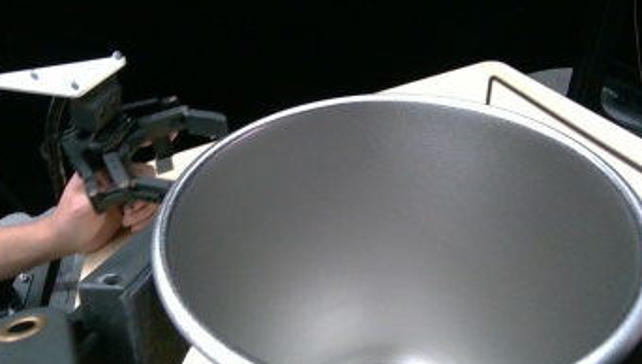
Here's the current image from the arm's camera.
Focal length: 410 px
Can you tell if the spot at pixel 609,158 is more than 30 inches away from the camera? No.
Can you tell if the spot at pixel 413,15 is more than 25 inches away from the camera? Yes.
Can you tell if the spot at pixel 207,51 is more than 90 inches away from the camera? No.
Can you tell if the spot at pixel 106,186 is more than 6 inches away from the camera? Yes.
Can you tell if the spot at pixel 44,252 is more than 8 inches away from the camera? Yes.
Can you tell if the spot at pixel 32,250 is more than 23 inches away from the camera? No.
